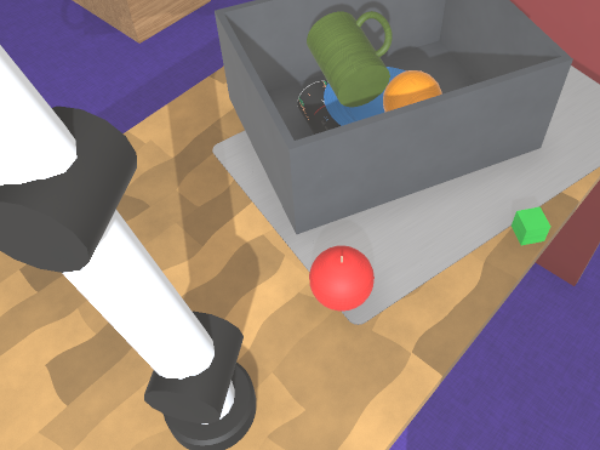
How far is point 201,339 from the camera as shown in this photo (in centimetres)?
58.8

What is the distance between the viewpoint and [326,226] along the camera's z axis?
34.22 inches

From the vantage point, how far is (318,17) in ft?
3.146

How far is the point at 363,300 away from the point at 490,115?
11.96 inches

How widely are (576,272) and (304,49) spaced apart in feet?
3.708

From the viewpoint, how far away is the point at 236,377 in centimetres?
71.2

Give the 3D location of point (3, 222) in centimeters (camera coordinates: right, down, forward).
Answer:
(-18.3, -0.2, 39.5)

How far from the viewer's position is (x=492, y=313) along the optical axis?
0.791 m

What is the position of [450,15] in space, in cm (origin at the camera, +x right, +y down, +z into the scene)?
(25.4, -35.3, 103.1)

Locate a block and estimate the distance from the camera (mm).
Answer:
[530,226], 815 mm

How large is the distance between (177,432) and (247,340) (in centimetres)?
14.0

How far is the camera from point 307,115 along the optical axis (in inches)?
36.90

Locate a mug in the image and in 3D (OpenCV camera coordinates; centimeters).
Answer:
(350,56), at (6.8, -22.5, 82.5)

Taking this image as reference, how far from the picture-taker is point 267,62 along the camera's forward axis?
0.989 m

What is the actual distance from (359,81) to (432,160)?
14.7 cm

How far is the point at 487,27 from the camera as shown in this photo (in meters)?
0.940
